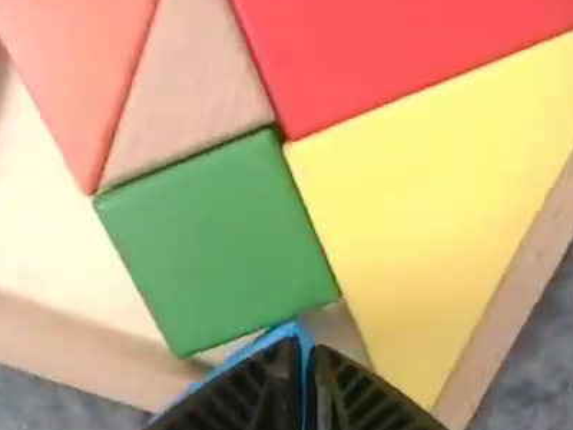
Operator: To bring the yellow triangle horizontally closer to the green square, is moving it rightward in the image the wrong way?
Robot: Yes.
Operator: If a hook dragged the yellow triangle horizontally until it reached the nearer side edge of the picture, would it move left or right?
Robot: Right.
